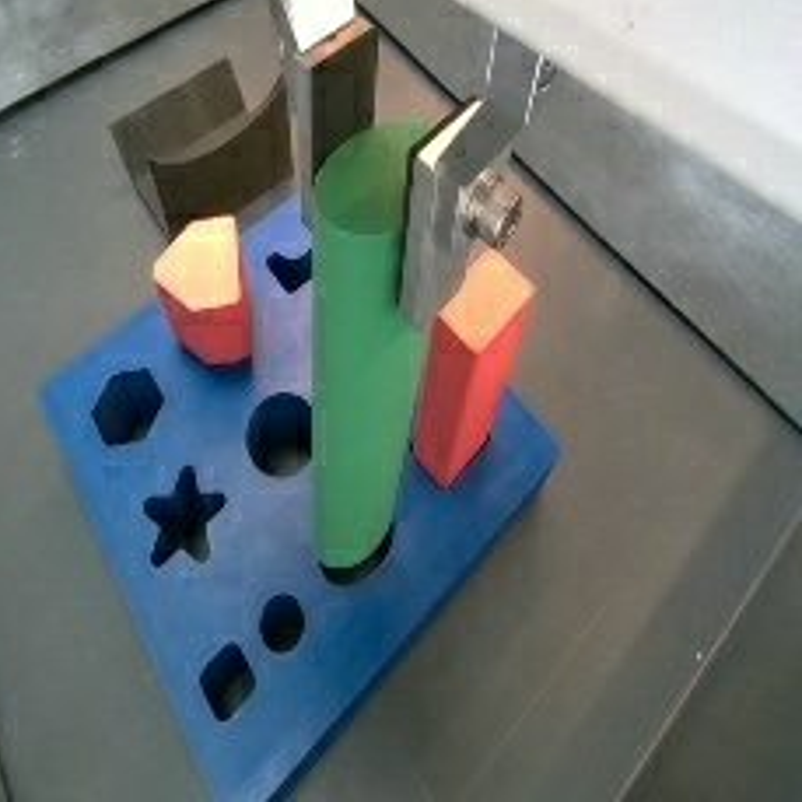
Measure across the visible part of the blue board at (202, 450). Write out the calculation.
Physical span ~ 23.9 cm
Edges: (90, 350), (412, 636)
Span in pixels = sqrt((412 - 90)**2 + (636 - 350)**2) = 431 px
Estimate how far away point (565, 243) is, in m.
0.456
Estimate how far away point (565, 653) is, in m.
0.319
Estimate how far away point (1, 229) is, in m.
0.472
